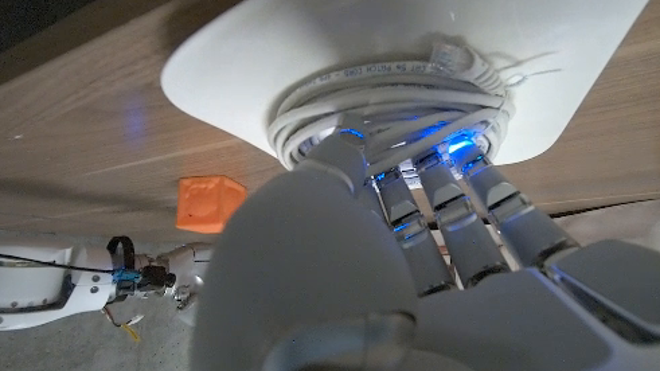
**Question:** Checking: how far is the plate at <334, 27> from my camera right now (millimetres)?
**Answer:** 131

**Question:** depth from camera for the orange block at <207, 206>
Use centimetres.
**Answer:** 35.3

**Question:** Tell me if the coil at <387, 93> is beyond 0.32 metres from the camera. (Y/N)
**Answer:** N

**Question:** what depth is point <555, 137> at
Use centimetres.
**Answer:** 19.8

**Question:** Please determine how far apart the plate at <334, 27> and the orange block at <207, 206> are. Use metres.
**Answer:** 0.274

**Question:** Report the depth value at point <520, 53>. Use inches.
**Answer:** 5.3

